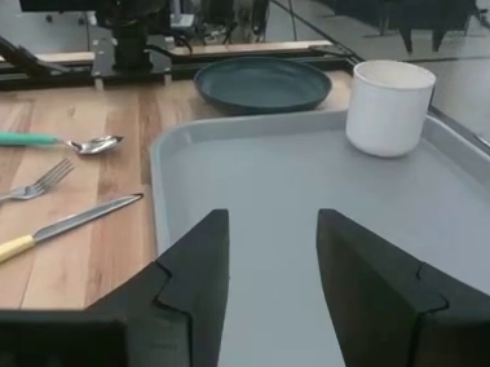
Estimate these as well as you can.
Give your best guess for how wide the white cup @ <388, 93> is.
about 8.0 cm
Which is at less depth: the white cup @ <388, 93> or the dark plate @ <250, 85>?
the white cup
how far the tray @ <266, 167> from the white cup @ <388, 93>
about 14.8 cm
